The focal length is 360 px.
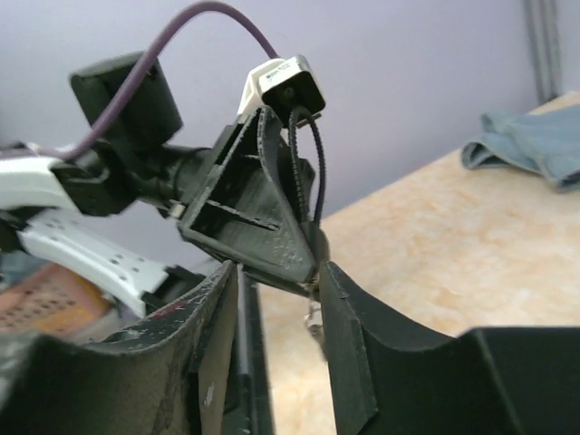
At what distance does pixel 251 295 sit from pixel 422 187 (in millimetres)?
366

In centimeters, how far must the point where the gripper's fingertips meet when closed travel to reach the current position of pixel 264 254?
4.8

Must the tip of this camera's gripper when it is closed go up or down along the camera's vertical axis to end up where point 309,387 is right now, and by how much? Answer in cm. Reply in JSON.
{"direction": "down", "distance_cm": 17.5}

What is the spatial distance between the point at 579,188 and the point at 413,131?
13.15 inches

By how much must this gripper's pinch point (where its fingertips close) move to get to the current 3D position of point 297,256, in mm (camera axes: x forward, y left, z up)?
(38, -8, 1)

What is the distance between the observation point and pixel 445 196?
59.4cm

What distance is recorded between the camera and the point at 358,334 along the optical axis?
75mm

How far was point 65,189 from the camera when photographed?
0.332 m

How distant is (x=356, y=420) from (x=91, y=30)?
2.274ft

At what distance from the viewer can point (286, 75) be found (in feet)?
0.834

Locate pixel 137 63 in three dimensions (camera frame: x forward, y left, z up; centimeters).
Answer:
(23.6, 10.2, 10.5)

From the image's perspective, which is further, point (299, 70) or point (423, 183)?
point (423, 183)

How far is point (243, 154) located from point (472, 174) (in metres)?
0.516

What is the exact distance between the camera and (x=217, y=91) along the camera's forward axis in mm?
660

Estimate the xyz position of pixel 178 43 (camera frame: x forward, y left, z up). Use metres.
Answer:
(0.617, 0.194, 0.309)

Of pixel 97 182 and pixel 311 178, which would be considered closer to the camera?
pixel 311 178

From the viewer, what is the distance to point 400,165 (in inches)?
30.26

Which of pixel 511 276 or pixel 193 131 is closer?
pixel 511 276

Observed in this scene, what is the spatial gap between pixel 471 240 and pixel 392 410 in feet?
1.593

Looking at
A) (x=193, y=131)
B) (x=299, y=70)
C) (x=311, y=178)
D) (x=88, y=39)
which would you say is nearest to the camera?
(x=299, y=70)

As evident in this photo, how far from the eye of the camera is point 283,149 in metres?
0.245

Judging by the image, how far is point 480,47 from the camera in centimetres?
68.5

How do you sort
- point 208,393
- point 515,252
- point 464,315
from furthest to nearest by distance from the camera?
point 515,252, point 464,315, point 208,393

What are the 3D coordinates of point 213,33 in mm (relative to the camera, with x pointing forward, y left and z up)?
(619, 134, 327)

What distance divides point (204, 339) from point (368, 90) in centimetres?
70.1

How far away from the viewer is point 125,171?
0.990 ft

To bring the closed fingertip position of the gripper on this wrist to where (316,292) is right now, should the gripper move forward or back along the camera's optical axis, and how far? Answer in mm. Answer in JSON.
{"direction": "forward", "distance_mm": 51}
